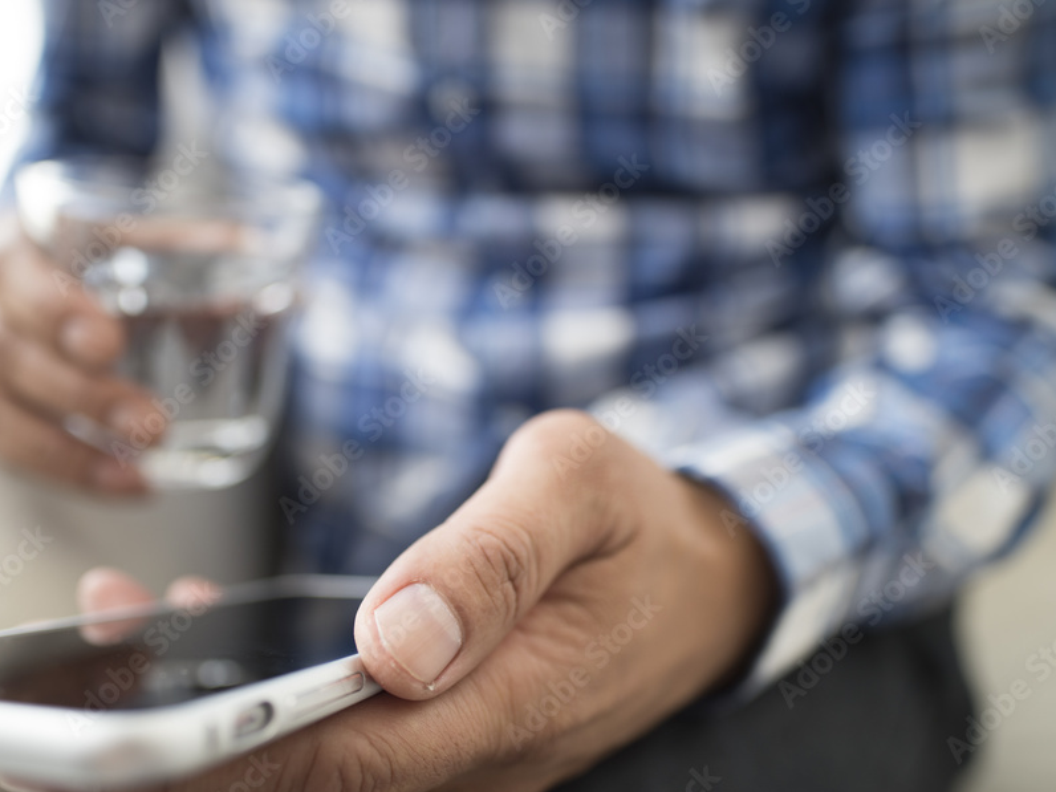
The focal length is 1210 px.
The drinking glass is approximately 0.080 metres in width.
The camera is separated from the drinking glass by 0.323 metres.
